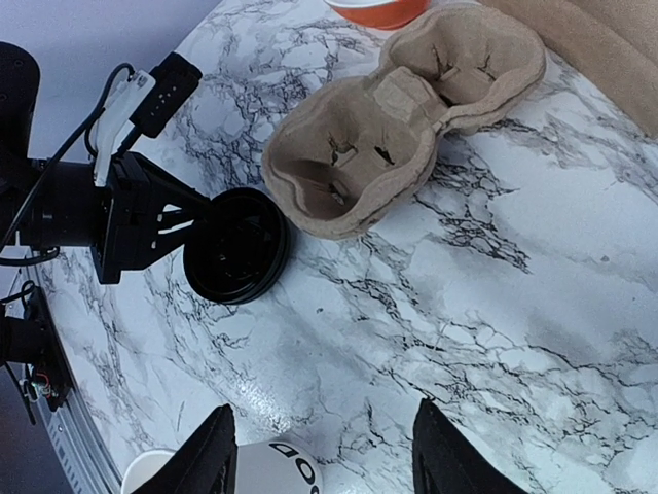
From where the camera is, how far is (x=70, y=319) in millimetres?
375

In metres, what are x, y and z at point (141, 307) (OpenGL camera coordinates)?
(-0.179, -0.063, -0.321)

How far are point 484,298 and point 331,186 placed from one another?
0.13 metres

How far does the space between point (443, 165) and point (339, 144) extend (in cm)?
7.8

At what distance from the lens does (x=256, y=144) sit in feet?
1.05

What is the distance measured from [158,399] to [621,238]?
39.0cm

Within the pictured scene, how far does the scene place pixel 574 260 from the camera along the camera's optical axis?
187mm

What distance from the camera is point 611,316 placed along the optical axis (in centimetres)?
16.7

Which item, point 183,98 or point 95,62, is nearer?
point 183,98

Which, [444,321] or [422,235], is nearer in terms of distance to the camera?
[444,321]

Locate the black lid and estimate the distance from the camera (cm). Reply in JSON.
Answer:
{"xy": [236, 245], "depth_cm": 27.5}

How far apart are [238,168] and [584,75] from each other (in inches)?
12.61

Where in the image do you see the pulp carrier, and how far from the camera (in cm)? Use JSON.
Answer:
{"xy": [401, 113], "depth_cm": 20.7}

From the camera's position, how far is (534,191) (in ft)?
0.69

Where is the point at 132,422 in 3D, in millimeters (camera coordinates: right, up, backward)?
(-186, -176, -286)

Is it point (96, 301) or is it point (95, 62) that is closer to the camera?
point (96, 301)

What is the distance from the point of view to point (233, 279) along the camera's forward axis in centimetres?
26.3

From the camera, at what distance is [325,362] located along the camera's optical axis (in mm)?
234

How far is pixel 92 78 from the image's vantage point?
43.6 centimetres
